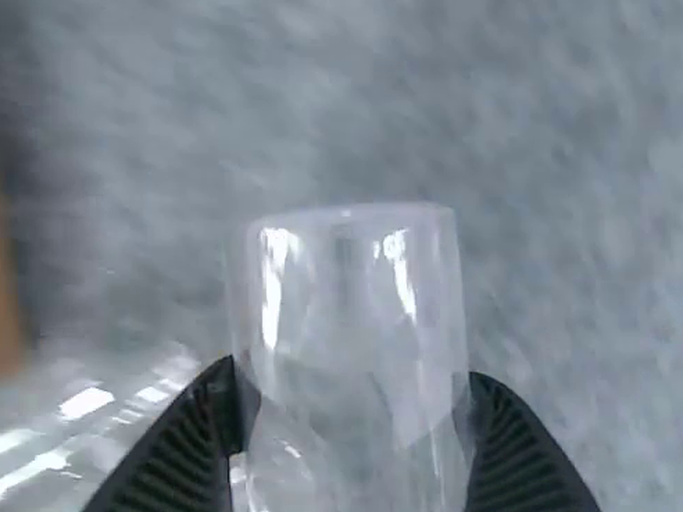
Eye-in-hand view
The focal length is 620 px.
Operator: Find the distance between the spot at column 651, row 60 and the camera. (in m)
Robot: 0.184
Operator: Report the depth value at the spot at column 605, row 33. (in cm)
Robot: 18.3
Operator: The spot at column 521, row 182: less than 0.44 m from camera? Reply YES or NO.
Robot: YES
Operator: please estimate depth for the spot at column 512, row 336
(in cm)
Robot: 19.3
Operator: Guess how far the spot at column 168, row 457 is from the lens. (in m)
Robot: 0.102
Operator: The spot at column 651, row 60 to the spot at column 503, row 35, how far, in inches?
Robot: 1.8
